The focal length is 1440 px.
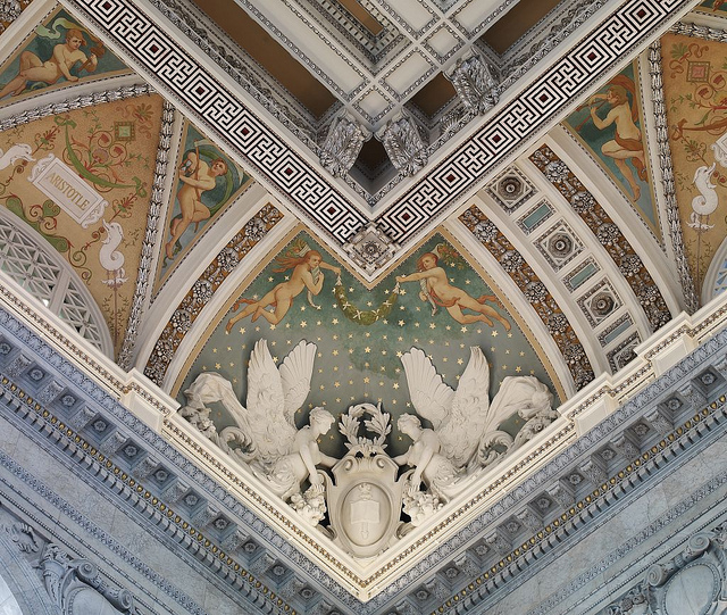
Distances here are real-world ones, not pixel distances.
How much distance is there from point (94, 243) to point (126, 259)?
0.38 m

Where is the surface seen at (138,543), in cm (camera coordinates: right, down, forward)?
(-206, 216, 1316)

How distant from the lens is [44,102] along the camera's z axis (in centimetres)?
1481

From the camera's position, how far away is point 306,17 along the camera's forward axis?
14570 mm

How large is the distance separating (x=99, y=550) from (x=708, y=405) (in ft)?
18.3

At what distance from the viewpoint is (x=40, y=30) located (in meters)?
14.6

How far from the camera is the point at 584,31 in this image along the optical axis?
14.1 meters

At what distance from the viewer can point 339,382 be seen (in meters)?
16.2

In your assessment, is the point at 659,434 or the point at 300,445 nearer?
the point at 659,434

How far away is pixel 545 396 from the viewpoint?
607 inches

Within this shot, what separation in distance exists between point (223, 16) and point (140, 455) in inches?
188

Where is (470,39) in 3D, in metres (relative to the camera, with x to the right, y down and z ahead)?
(1.08, -2.70, 14.46)

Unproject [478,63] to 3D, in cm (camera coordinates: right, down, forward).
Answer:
(115, -245, 1440)

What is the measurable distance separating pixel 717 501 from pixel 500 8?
17.4ft

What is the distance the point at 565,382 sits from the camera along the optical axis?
1534 cm

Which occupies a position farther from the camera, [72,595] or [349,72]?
[349,72]

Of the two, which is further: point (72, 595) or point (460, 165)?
point (460, 165)

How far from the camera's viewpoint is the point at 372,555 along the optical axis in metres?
15.3

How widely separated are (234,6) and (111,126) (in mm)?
1821

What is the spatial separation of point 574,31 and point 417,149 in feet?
6.41

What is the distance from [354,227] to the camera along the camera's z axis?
15023 millimetres
